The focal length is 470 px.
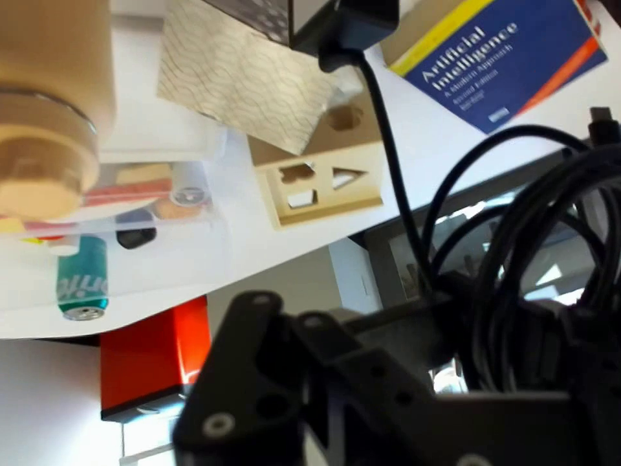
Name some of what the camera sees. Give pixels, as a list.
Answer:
- black cable [521, 250]

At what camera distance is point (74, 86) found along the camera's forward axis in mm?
270

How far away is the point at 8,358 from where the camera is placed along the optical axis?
10.405 ft

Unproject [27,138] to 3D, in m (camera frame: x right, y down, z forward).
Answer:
(-0.137, -0.046, 0.246)

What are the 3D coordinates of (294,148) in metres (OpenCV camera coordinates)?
(-0.014, -0.078, 0.439)

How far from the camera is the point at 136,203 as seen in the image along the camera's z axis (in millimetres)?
647

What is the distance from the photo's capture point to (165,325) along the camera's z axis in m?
2.987

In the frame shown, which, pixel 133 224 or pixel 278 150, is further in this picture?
pixel 133 224

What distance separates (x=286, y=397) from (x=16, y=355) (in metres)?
3.714

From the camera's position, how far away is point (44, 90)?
0.851ft

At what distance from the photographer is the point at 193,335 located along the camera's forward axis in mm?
2926

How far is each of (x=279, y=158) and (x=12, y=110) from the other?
25.6 cm

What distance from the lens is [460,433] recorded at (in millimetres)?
73

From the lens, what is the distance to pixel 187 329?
9.554 ft

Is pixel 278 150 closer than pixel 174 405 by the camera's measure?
Yes

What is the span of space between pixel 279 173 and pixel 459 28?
0.815 feet

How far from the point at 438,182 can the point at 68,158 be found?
73.5cm

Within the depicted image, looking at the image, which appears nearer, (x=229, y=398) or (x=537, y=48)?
(x=229, y=398)
